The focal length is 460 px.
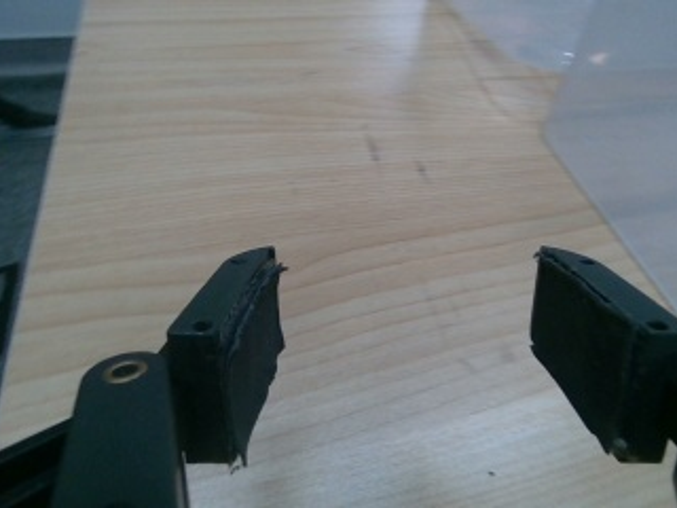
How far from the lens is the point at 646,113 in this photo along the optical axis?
0.180 meters

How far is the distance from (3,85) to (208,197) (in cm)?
149.5

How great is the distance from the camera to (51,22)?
1.352m

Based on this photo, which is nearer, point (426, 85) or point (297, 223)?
point (297, 223)

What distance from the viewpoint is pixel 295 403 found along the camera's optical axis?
150mm

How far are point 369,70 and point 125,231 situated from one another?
17.3 cm

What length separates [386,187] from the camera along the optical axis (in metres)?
0.217

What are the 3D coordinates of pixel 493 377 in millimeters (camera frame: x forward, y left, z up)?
(159, -55, -44)

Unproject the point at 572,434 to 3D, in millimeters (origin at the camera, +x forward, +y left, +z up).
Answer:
(147, -77, -60)

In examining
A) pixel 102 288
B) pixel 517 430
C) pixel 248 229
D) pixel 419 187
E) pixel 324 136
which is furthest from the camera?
pixel 324 136

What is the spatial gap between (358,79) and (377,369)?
18.5 cm

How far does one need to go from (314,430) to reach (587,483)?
0.086 metres

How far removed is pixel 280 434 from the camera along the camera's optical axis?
0.472 ft

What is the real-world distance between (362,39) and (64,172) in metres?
0.200

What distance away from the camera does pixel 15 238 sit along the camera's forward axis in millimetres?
1027

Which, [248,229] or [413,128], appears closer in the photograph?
[248,229]

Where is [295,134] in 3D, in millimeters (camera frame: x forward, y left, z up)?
(238, 22, 62)

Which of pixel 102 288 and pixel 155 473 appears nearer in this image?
pixel 155 473

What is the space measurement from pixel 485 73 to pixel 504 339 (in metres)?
0.194

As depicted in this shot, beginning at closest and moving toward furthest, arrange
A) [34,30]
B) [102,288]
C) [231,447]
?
[231,447] < [102,288] < [34,30]

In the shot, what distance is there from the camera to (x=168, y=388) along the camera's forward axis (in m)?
0.063

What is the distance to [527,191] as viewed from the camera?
22.1 cm

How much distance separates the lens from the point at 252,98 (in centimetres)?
25.6

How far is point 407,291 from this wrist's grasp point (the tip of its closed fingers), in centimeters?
6.9

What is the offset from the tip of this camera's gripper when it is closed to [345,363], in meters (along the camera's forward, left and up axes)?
(0.047, 0.012, -0.030)

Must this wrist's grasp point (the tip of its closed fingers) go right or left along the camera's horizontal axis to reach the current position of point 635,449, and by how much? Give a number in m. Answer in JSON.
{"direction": "right", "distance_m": 0.034}

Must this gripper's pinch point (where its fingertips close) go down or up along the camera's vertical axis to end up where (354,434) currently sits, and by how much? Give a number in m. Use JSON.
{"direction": "down", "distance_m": 0.050}
